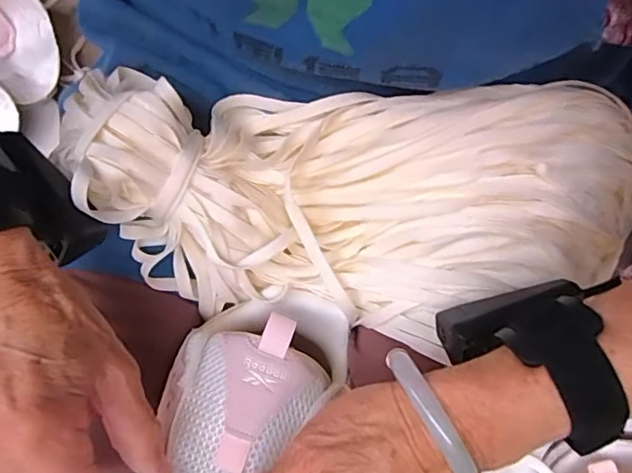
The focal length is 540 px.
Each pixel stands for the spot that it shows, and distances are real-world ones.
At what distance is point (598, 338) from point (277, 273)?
0.182m

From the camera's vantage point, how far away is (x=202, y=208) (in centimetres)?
30.3

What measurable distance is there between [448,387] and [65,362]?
0.505ft

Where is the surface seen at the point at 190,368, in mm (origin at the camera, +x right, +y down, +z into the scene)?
(-66, 70, 279)

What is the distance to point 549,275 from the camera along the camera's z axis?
31.4cm

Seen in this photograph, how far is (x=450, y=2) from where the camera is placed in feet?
0.766

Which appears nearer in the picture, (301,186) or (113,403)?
(113,403)

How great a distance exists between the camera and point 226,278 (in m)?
0.325

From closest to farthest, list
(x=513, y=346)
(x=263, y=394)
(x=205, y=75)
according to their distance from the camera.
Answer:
(x=513, y=346) < (x=263, y=394) < (x=205, y=75)

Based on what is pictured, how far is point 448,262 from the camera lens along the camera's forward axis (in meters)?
0.306

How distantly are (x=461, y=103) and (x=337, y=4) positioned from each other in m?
0.097

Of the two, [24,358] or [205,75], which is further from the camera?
[205,75]

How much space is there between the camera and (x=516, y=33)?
245 mm

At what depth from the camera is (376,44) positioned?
262 millimetres

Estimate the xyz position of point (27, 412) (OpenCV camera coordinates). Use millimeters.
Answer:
(-104, 64, 188)

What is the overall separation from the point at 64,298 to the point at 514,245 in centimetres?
23.2

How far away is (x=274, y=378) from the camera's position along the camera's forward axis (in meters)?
0.284

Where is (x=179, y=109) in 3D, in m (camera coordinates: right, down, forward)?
(-0.078, -0.072, 0.306)

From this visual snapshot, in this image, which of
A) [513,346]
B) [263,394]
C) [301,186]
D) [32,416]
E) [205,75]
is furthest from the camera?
[205,75]

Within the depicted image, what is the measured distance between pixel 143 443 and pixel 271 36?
0.680 feet

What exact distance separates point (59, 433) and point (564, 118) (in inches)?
11.67

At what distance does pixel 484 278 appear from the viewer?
0.309 m

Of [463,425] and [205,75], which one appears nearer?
[463,425]
